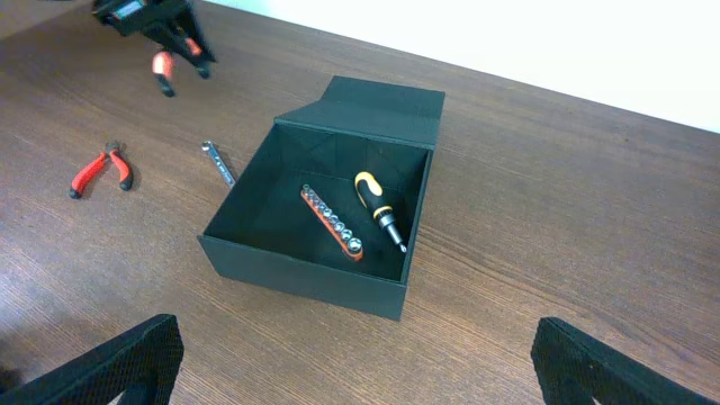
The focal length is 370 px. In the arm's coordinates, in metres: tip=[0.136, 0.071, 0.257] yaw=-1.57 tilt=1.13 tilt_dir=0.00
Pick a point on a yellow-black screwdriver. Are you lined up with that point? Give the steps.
Yellow-black screwdriver: at (368, 189)
Where the gripper would land if lowered straight down: below the picture
Gap right in the picture: about 0.013 m
Gap up in the picture: about 0.269 m
Picture right, in the arm's axes = (cos(yaw), sin(yaw)) = (cos(-1.57), sin(-1.57)) = (0.001, -1.000)
Picture up, in the arm's axes = (-sin(yaw), cos(yaw)) = (1.000, 0.001)
Move = gap right * picture right + gap up * picture up = 0.013 * (0.001, -1.000) + 0.269 * (1.000, 0.001) = (0.269, -0.013) m
Goal = tip + move = (0.136, 0.071) + (0.269, -0.013) = (0.405, 0.058) m
Length of the move = sqrt(0.269^2 + (-0.013)^2) = 0.269 m
Lined up (within 0.02 m)? 0.269 >= 0.02, so no
